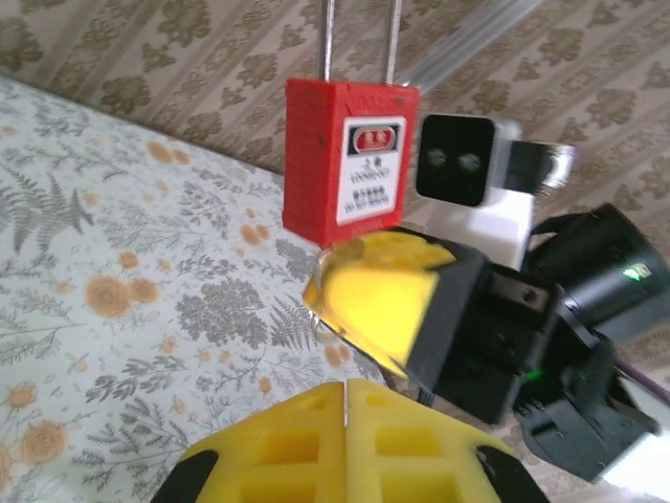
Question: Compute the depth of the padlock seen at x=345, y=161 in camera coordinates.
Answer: Looking through the camera, the padlock seen at x=345, y=161 is about 113 mm away.

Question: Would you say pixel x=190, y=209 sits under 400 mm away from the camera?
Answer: No

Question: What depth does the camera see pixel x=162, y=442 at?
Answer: From where the picture was taken, pixel x=162, y=442 is about 370 mm away.

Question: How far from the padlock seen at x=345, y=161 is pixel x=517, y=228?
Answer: The vector from pixel x=517, y=228 to the padlock seen at x=345, y=161 has a length of 117 mm.

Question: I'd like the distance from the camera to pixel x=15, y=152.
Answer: The scene depth at pixel x=15, y=152 is 408 mm.

